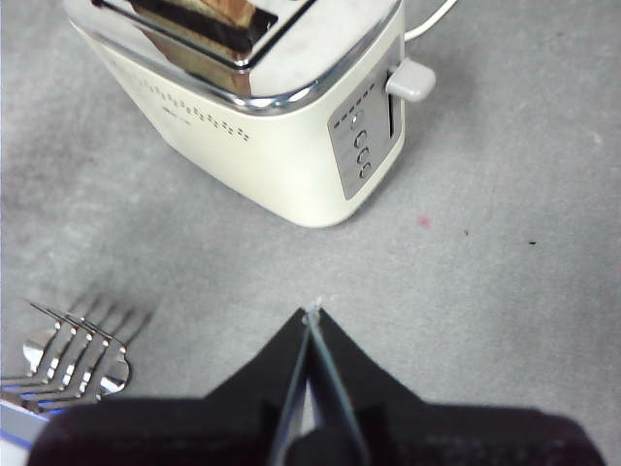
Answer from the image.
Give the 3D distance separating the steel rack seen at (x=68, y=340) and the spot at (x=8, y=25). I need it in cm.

52.8 cm

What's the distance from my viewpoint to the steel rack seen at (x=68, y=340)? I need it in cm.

41.3 cm

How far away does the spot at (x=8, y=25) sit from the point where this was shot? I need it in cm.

65.1 cm

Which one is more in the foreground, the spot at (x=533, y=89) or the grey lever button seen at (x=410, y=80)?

the grey lever button seen at (x=410, y=80)

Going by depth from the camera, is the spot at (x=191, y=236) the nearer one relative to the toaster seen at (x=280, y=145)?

no

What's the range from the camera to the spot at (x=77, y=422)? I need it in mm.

53 mm

